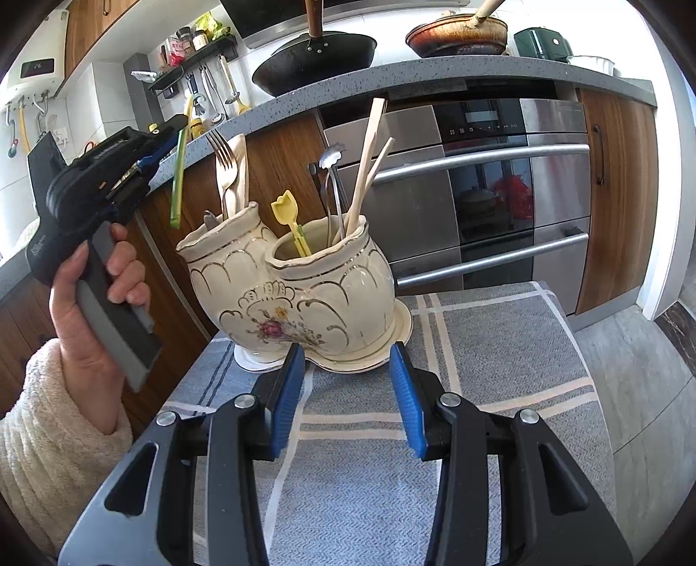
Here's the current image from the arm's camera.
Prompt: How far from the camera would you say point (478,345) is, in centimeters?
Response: 20.4 centimeters.

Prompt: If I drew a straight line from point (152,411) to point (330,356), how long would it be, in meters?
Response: 0.494 meters.

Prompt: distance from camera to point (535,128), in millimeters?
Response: 363 millimeters.

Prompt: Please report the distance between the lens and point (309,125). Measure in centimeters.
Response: 40.6 centimeters.

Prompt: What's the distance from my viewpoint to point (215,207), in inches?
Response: 19.2 inches.

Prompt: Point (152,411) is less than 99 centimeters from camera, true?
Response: Yes.

